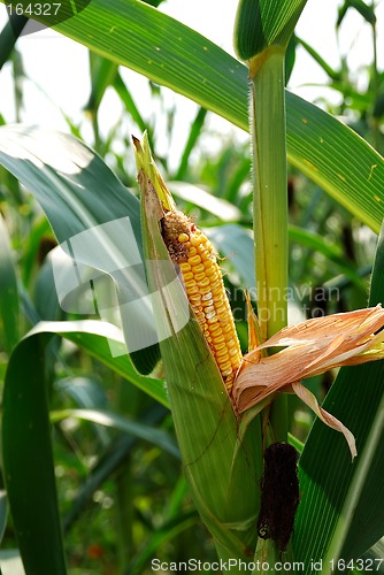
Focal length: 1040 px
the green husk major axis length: 28.1 cm
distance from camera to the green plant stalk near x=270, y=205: 67.2 cm
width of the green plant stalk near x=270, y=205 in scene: 2.0 cm
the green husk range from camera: 67.7 cm
